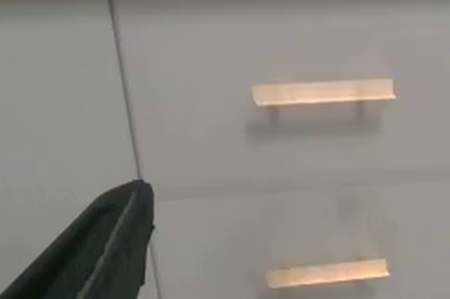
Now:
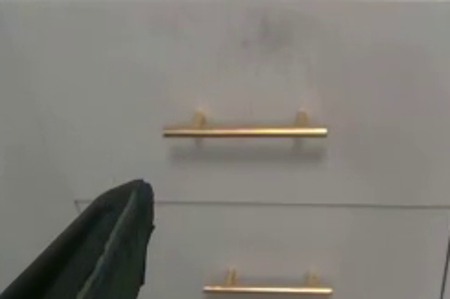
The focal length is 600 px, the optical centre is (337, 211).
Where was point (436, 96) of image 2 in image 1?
out of view
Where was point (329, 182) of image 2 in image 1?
out of view
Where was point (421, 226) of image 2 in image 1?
out of view
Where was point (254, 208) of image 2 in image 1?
out of view
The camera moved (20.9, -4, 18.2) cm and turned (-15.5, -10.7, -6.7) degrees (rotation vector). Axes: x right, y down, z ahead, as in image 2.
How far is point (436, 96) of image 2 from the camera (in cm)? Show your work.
In image 1: out of view, so can't triangulate
Depth ≈ 52.0 cm
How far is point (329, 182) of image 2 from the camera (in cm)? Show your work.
In image 1: out of view, so can't triangulate
Depth ≈ 59.5 cm
